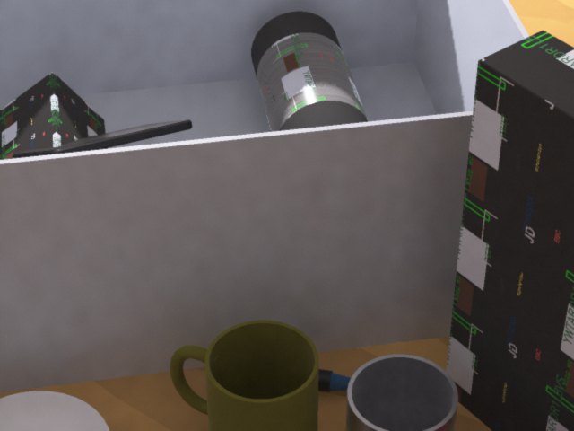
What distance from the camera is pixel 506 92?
0.83 m

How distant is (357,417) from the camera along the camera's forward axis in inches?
35.52

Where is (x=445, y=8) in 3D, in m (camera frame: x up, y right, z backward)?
(0.193, 0.148, -1.243)

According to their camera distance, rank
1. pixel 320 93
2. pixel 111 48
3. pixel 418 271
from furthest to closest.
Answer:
pixel 111 48 > pixel 320 93 > pixel 418 271

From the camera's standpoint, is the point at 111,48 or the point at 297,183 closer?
the point at 297,183

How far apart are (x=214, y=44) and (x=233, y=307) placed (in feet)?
1.30

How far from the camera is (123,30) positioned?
4.297 feet

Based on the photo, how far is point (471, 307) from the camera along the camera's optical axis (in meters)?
0.96

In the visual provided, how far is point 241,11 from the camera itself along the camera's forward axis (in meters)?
1.32

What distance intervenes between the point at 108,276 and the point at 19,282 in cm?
6.4

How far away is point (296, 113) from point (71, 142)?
0.655 feet

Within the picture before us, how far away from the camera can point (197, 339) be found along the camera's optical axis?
1.04 m

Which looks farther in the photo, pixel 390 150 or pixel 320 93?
pixel 320 93

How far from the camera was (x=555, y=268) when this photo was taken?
0.87 m

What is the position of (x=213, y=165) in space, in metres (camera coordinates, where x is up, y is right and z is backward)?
(0.035, -0.052, -0.934)

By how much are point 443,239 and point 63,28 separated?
0.48 metres

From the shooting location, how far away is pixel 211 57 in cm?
134.7
